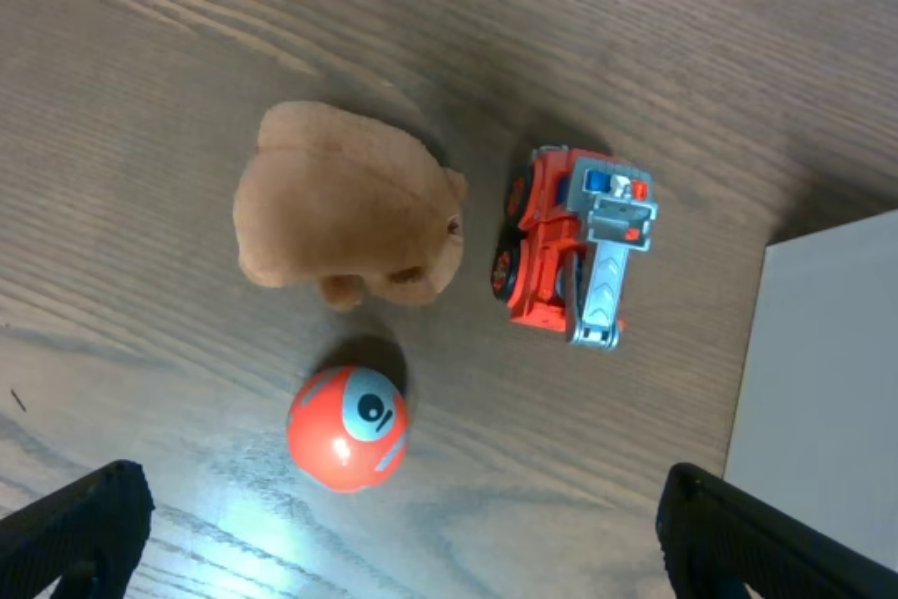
In the real world, how wide is the brown plush toy?
(1) 101 millimeters
(2) 143 millimeters
1
What is the distance between the camera and the orange ball?
(1) 112 millimeters
(2) 235 millimeters
(3) 490 millimeters
2
30 millimeters wide hole, the orange ball pass or not
(1) No
(2) Yes
1
the depth at the brown plush toy?
(1) 389 millimeters
(2) 214 millimeters
2
